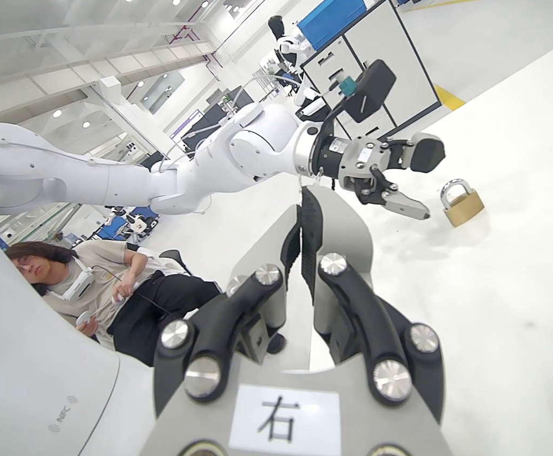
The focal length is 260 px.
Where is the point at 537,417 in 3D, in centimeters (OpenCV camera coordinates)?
(18.4, 13.6, 16.4)

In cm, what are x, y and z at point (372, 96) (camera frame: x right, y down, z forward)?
(9.5, -12.9, 23.5)

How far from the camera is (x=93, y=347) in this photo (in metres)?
0.384

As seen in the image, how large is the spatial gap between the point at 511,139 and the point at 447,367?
324mm

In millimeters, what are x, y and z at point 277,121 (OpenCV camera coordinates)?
(3, -154, 356)

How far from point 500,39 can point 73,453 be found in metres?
2.994

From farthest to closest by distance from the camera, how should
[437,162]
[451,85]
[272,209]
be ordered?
[272,209] → [451,85] → [437,162]

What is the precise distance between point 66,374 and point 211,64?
6330mm

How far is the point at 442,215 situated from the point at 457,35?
10.636 ft

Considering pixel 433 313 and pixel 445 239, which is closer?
pixel 433 313

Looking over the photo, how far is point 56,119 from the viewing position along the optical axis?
394.7 centimetres

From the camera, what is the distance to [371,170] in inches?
11.72

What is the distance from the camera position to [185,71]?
16.554ft

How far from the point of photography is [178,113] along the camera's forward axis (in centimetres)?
525.3

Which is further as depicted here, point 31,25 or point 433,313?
point 31,25

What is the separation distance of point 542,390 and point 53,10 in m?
5.008

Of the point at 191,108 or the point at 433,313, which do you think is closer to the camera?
the point at 433,313

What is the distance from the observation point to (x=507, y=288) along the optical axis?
23.1 centimetres

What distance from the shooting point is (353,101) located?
24.5 centimetres

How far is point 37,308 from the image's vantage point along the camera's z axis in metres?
0.338

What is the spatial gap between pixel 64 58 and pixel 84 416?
5359 millimetres

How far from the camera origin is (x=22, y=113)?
10.538 ft

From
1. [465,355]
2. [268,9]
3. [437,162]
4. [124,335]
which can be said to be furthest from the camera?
[268,9]
